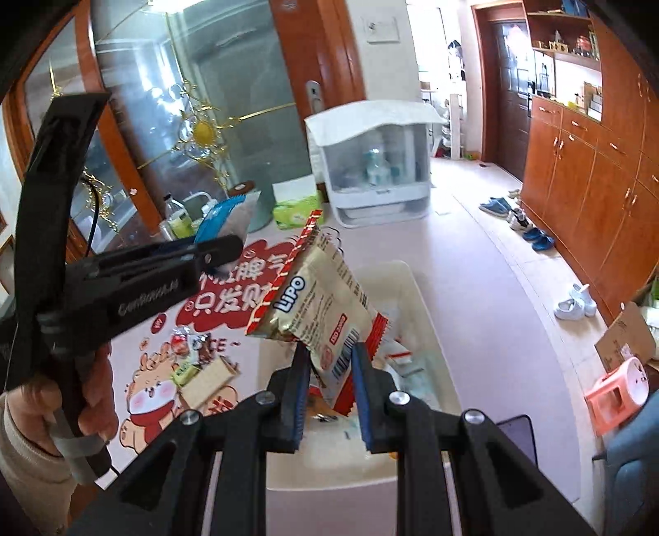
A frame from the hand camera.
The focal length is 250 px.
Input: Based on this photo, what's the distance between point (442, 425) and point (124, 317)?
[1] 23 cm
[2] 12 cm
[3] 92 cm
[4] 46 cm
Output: [2]
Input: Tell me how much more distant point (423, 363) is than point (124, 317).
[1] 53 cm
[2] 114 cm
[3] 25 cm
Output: [3]
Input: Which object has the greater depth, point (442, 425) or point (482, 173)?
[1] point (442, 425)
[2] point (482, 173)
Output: [2]
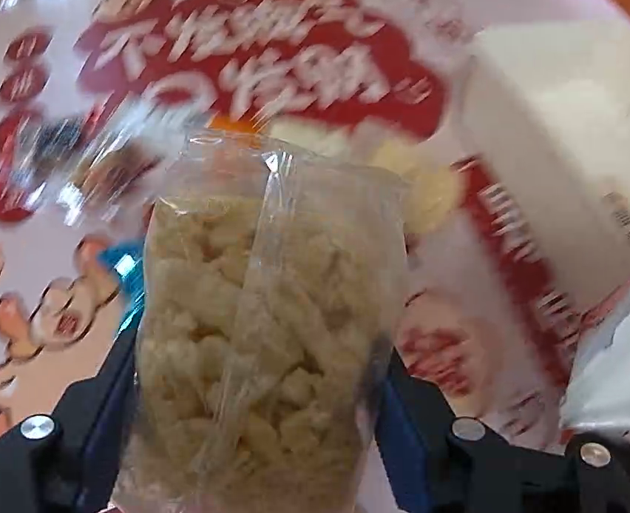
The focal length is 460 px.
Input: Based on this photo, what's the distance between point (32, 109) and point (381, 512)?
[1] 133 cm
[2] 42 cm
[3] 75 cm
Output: [2]
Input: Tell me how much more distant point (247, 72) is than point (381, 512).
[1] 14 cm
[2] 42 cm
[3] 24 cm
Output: [1]
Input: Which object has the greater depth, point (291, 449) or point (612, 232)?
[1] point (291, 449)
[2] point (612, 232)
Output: [2]
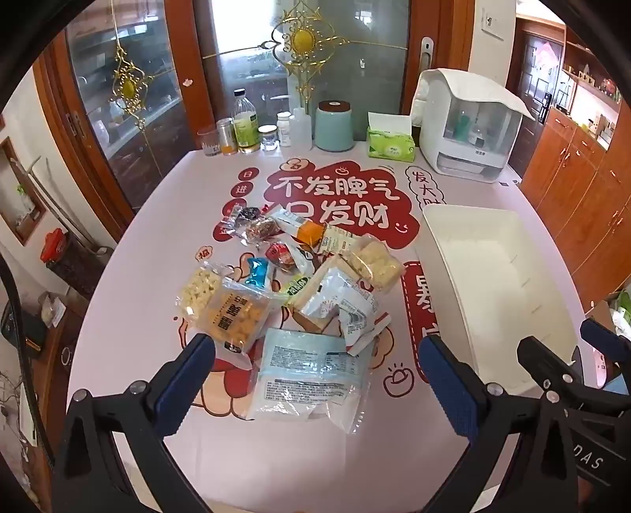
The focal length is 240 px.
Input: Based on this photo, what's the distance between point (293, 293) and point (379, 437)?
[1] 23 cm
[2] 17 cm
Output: [1]
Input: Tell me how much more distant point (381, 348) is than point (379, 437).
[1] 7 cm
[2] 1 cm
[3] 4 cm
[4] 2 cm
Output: [1]
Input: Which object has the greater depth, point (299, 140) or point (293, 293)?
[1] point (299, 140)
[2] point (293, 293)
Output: [1]
